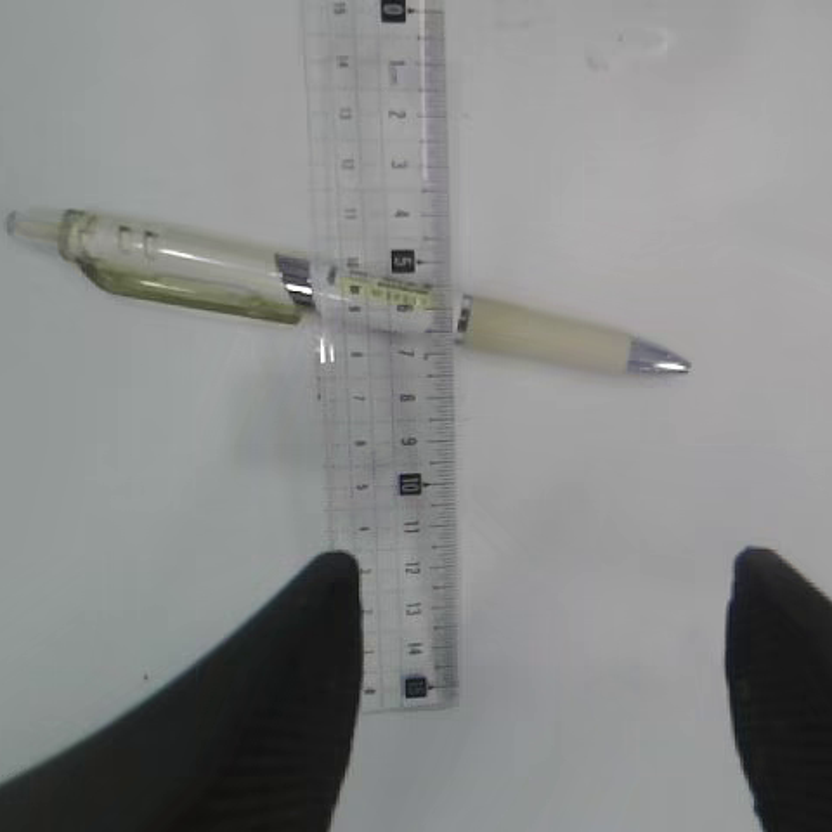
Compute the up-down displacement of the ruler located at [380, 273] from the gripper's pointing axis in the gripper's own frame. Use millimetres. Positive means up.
29
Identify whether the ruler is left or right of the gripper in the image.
left
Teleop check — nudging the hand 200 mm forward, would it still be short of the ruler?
No
